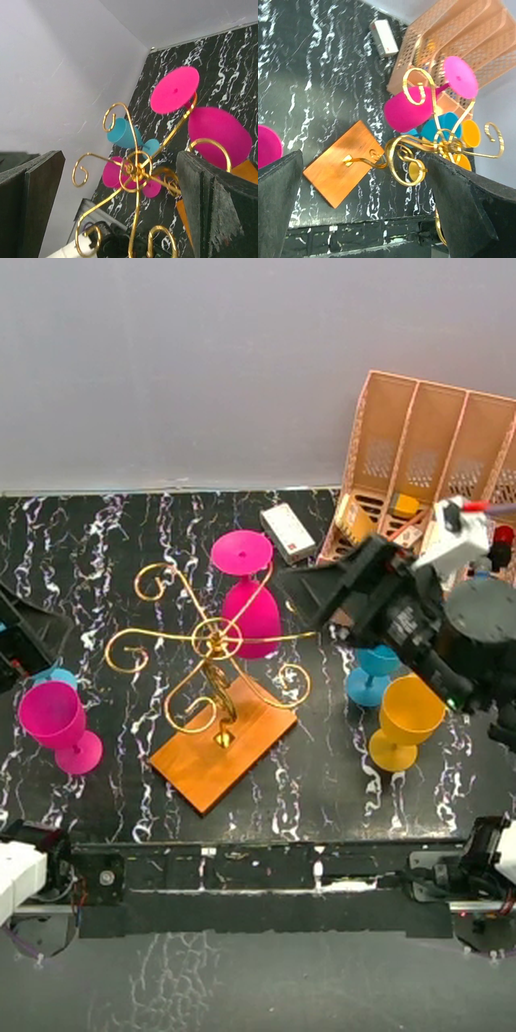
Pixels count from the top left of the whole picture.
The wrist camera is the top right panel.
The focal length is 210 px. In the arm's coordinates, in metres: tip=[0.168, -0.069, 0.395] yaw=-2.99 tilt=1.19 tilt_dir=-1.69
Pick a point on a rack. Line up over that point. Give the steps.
Rack: pixel (435, 142)
Going straight down, the gripper lands at: (270, 172)
Offset right in the picture ≈ 0.158 m
Offset up in the picture ≈ 0.037 m
Picture right, in the arm's axes = (cos(yaw), sin(yaw)) = (cos(-2.99), sin(-2.99)) = (-0.989, -0.151)
Picture up, in the arm's axes = (-sin(yaw), cos(yaw)) = (0.151, -0.989)
Move = offset right · picture right + offset up · picture up = 0.158 · (-0.989, -0.151) + 0.037 · (0.151, -0.989) = (-0.151, -0.060) m
New position = tip + move = (0.168, -0.069) + (-0.151, -0.060) = (0.017, -0.129) m
Distance to move = √((-0.151)² + (-0.060)²) = 0.162 m
Lined up before moving (within 0.02 m)? 0.162 ≥ 0.02, so no
